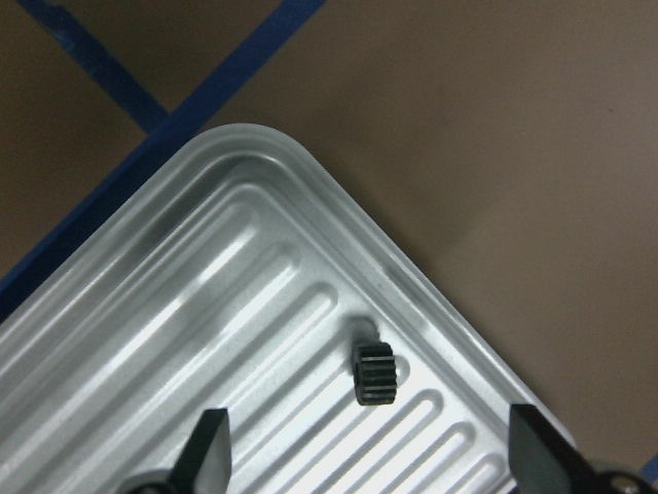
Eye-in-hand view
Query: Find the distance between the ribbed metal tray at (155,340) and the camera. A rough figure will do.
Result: 171 mm
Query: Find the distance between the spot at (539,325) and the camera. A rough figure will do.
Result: 191 mm
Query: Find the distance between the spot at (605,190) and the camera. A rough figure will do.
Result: 186 mm
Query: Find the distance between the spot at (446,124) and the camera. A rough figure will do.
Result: 175 mm
